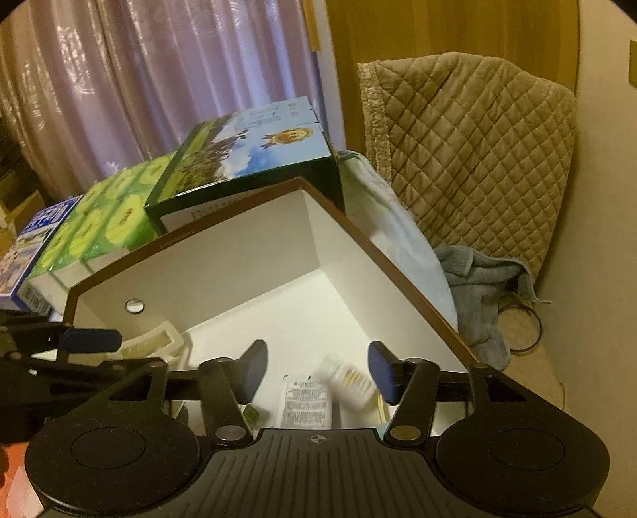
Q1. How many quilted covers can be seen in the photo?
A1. One.

Q2. Give me the depth of the spot located at x=350, y=383. A rough figure will do.
A2. About 0.24 m

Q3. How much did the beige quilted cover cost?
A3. The photo can't tell us.

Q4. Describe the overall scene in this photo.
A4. A black gripper reaches toward an open container with a white interior and brown rim, holding a few small white items. Colourful printed packages sit behind it on the left, near a shiny curtain. On the right are a beige quilted cover and a grey cloth.

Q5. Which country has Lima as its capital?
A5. Lima is the capital of Peru.

Q6. Of the two, the box located at x=239, y=271 and the quilted cover located at x=478, y=140, which one is farther back?
A6. The quilted cover

